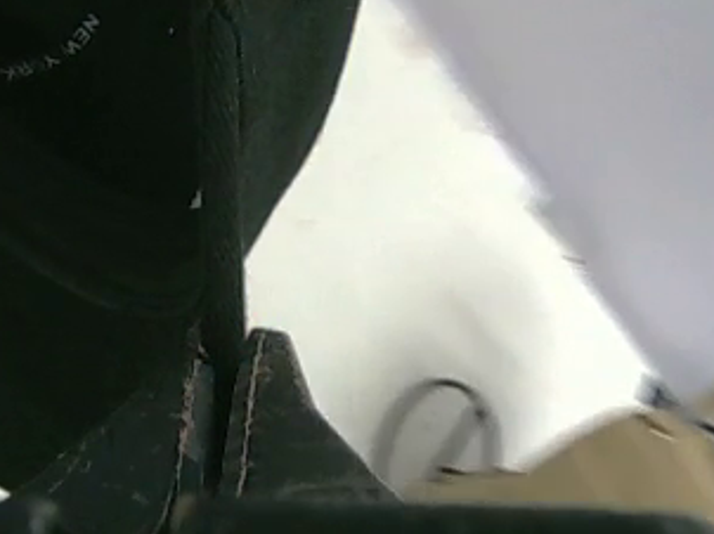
1. Estimate the distance between the camera and the surface at 604,216.
84.0 centimetres.
2. How far into the scene is the black cap at 79,24, counting from the camera?
19.7 centimetres.
3. Compare the depth of the surface at 611,228 and the surface at 29,428. Which is farther?
The surface at 611,228.
4. Tell me the distance from the viewpoint to the surface at 256,348.
13.1 centimetres.
5. Depth estimate for the surface at 665,461, please.
57.8 centimetres.
6. How much is the distance from the black cap at 79,24 to the surface at 10,433?
9.3 centimetres.
7. Measured from the camera, is the surface at 10,433 farther than the surface at 53,469?
Yes.
